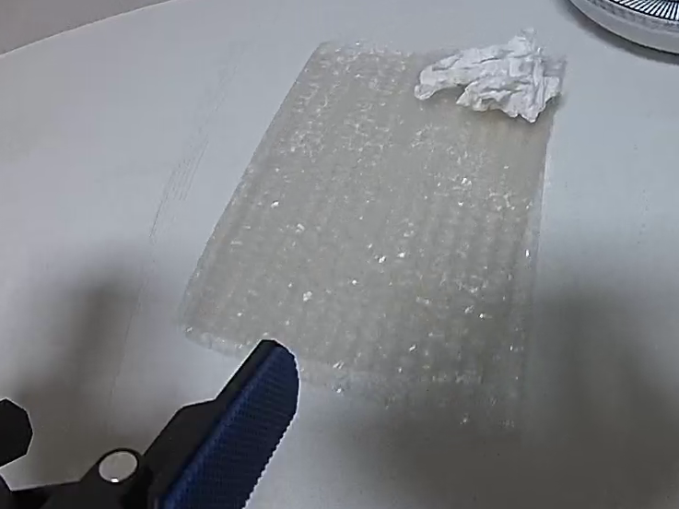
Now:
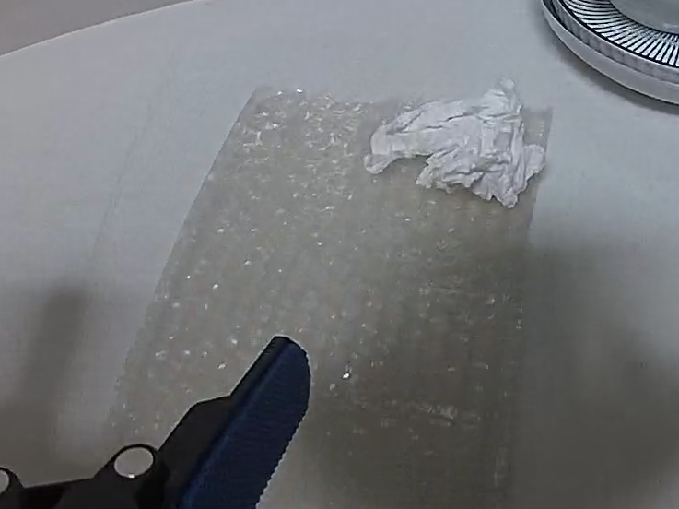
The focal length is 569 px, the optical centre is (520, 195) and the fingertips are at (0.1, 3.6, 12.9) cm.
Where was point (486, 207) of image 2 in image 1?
[513, 124]
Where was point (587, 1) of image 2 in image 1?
out of view
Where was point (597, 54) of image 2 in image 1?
[603, 12]
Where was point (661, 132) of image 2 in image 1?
[659, 76]
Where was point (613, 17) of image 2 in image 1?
out of view
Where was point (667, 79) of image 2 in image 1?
[661, 29]
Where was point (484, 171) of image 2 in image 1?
[511, 90]
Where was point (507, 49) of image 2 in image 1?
[530, 12]
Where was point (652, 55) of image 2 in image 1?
[649, 12]
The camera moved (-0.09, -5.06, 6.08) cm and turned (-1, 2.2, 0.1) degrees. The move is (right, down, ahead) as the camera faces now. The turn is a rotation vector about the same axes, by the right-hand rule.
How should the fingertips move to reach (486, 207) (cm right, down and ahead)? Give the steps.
Match in image 1: (513, 124)
Lens distortion: small
Without the rotation = (513, 124) rotated by (1, -2.2, -0.1) degrees = (491, 114)
Disparity in y = 114 - 207 = -93 px
Pixels from centre = 114 - 195 = -81 px
Depth = (focal length · move down - pixels from centre · move ahead) / disparity = (569 · (-5.06) - (-81) · 6.08) / (-93) = (-2879.14 - (-492.48)) / (-93) = -2386.66 / (-93) = 25.7 cm
Right of the camera = (x - centre x) · depth / focal length = (486 - 520) · 25.7 / 569 = -1.5 cm
Down from the camera = (y - centre y) · depth / focal length = (207 - 195) · 25.7 / 569 = 0.5 cm
From the fingertips = (right, down, depth) - fingertips = (-1.5, 0.5, 25.7) - (0.1, 3.6, 12.9) = (-1.6, -3.1, 12.8) cm
If I closed now, would that point be between the fingertips? no
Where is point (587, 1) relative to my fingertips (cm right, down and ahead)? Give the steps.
Match in image 1: out of view, so can't triangulate
Depth ≈ 31.9 cm
Right of the camera ≈ 3.9 cm
Down from the camera ≈ -11.4 cm
From the fingertips = (right, down, depth) - fingertips = (3.9, -11.4, 31.9) - (0.1, 3.6, 12.9) = (3.8, -15.0, 19.0) cm
If I closed now, would that point be between the fingertips? no
